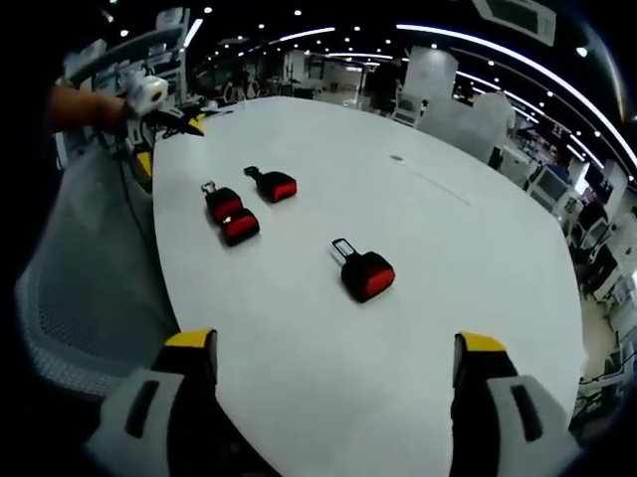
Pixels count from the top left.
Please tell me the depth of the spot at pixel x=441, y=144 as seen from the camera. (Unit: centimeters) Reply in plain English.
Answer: Looking through the camera, the spot at pixel x=441, y=144 is about 80.8 cm away.
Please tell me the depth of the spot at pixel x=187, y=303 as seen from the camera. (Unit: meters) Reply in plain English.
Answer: Relative to the camera, the spot at pixel x=187, y=303 sits at a depth of 0.202 m.
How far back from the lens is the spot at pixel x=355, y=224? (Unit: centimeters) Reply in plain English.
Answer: Along the camera's viewing axis, the spot at pixel x=355, y=224 is 32.3 cm out.
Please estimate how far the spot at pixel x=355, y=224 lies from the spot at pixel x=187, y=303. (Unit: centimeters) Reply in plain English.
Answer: Between the spot at pixel x=355, y=224 and the spot at pixel x=187, y=303, the distance is 26.1 cm.
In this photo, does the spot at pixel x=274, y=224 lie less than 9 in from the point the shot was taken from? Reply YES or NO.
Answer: NO.
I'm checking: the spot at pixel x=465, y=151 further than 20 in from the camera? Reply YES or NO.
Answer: YES.
